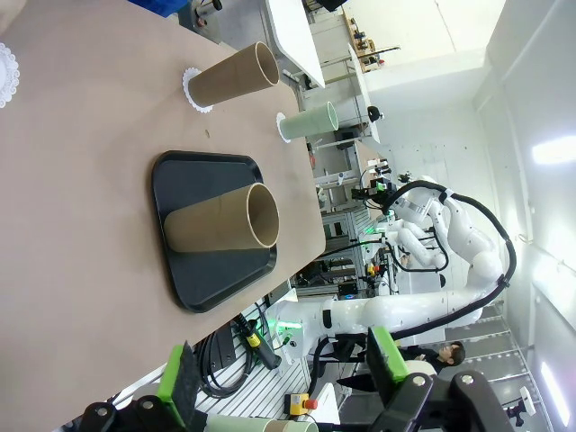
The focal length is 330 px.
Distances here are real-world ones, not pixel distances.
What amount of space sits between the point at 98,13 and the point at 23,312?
1.339 feet

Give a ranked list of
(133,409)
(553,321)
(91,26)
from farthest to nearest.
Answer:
(553,321) > (91,26) > (133,409)

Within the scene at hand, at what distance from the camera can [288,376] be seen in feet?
3.45

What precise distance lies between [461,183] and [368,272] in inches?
91.92

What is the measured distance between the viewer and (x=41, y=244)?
0.28m

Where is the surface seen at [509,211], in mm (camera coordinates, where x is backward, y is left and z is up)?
(-3444, -2798, 123)

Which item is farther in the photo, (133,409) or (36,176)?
(36,176)

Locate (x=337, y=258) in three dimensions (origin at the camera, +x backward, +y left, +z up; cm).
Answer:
(-281.6, -43.2, -33.1)

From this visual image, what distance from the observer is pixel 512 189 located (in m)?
3.28

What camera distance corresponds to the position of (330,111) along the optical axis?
87.0 centimetres

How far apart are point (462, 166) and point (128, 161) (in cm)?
435.7

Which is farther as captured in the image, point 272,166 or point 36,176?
point 272,166

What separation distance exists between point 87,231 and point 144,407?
322 mm

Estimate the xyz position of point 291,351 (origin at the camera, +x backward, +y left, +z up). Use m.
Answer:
(-1.050, -0.012, -0.444)

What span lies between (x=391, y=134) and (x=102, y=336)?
14.514ft

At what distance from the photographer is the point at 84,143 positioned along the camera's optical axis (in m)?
0.34

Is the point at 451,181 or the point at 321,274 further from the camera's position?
the point at 451,181

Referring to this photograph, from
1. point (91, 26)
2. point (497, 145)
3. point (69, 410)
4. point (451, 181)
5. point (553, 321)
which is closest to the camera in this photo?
point (69, 410)

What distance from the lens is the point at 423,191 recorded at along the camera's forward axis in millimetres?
1010

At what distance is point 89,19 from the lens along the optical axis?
334mm

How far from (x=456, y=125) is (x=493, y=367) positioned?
124.90 inches

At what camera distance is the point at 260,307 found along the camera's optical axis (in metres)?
0.97

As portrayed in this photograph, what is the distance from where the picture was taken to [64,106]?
31.0 centimetres
